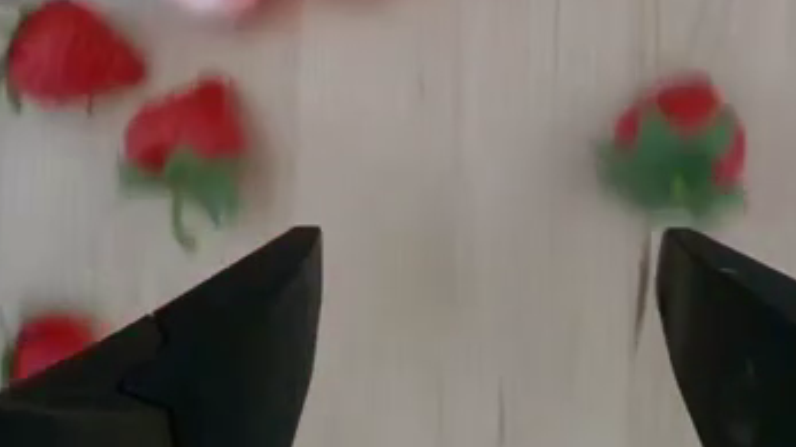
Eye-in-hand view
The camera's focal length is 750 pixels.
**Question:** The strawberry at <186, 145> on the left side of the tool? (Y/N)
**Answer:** Y

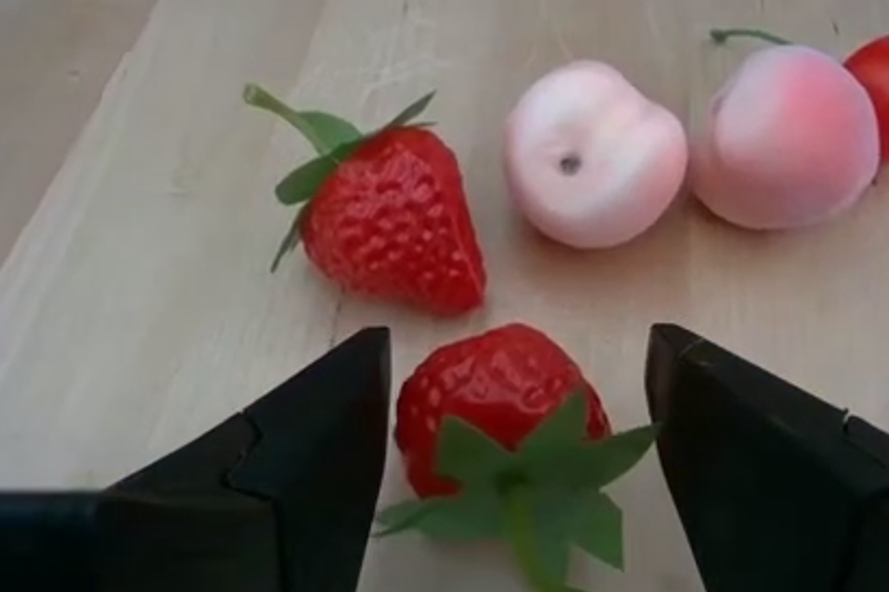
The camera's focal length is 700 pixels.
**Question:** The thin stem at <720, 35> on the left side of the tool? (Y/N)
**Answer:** N

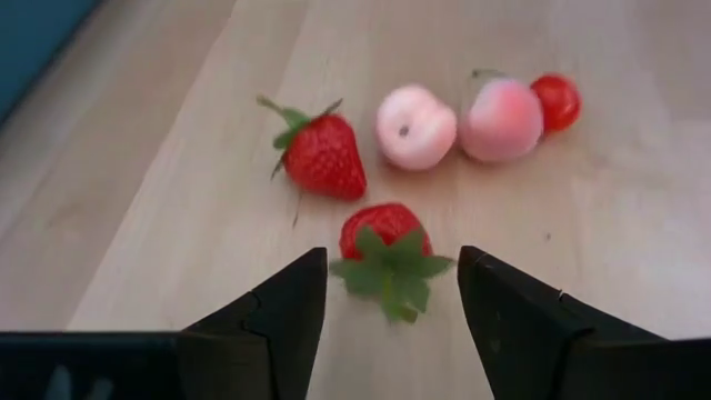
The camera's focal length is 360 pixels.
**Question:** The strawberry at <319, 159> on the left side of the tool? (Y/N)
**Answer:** Y

